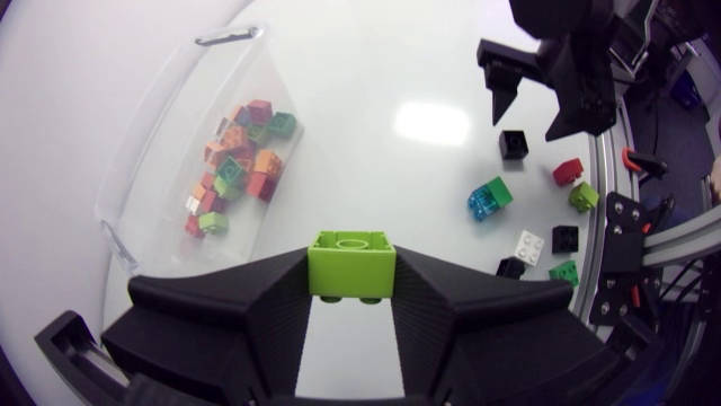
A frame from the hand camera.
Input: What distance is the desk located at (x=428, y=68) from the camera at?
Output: 35.5cm
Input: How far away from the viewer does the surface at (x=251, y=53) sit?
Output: 20.3cm
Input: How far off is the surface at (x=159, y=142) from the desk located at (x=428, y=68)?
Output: 41.6cm
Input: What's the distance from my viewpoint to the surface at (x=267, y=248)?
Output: 32.0cm
